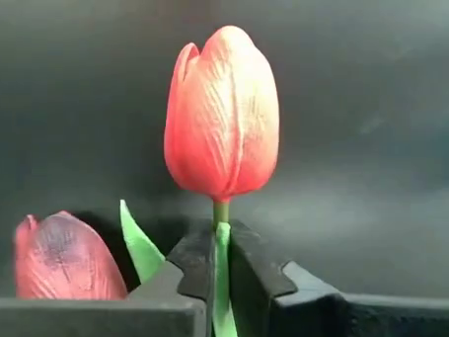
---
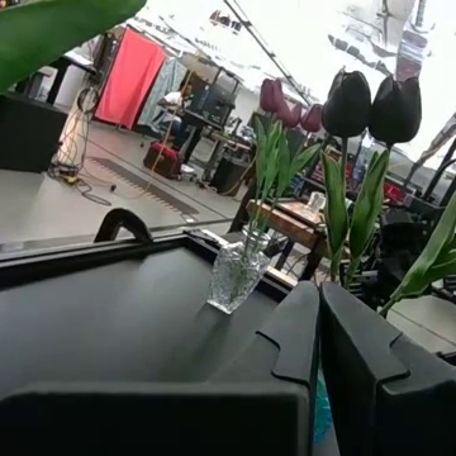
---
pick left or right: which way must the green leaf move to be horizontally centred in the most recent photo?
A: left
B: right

A

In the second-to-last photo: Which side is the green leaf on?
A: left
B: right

A

